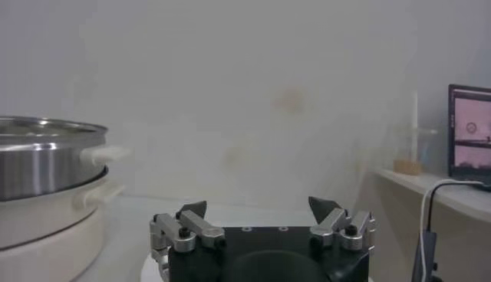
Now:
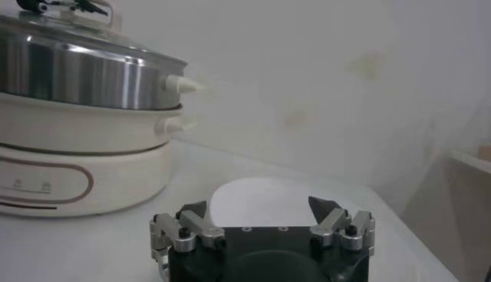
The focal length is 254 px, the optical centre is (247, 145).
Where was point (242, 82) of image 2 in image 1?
[178, 129]
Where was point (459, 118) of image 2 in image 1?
[375, 138]
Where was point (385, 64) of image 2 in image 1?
[306, 99]
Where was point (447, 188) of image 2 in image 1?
[378, 200]
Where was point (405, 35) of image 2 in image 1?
[318, 73]
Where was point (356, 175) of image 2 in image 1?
[299, 202]
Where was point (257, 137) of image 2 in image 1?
[201, 180]
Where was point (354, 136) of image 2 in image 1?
[290, 166]
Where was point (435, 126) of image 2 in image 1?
[357, 148]
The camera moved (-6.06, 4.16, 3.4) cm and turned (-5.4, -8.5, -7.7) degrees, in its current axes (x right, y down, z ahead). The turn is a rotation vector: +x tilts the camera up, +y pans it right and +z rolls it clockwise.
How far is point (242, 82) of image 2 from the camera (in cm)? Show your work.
Same point in image 1: (178, 129)
Lens distortion: small
Without the rotation = (178, 129) rotated by (5.4, 8.5, 7.7) degrees = (221, 99)
Disparity in x = 221 − 242 = -21 px
Pixels from centre = 221 − 247 = -26 px
Depth = (focal length × move right − pixels from centre × move ahead) ÷ disparity = (254 × (-6.06) − (-26) × 3.4) ÷ (-21) = (-1539.24 − (-88.4)) ÷ (-21) = -1450.84 ÷ (-21) = 69.1 cm
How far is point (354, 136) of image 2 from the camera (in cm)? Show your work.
Same point in image 1: (290, 166)
Lens distortion: small
Without the rotation = (290, 166) rotated by (5.4, 8.5, 7.7) degrees = (328, 151)
Disparity in x = 328 − 354 = -26 px
Pixels from centre = 328 − 247 = 81 px
Depth = (focal length × move right − pixels from centre × move ahead) ÷ disparity = (254 × (-6.06) − 81 × 3.4) ÷ (-26) = (-1539.24 − 275.4) ÷ (-26) = -1814.64 ÷ (-26) = 69.8 cm
